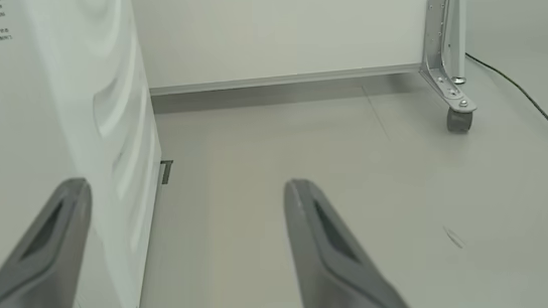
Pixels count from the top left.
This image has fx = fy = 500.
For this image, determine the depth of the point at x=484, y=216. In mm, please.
about 830 millimeters
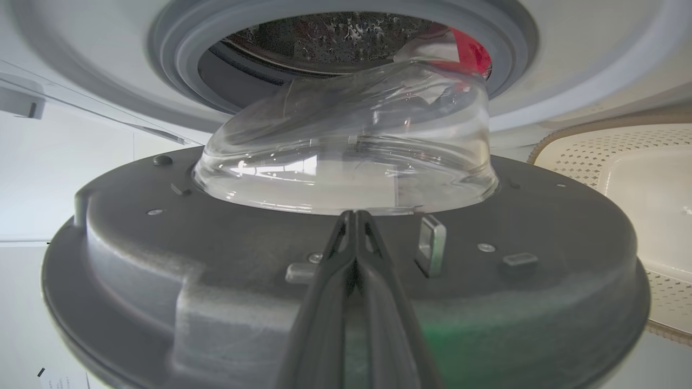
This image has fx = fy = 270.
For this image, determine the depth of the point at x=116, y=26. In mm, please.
about 172 millimeters
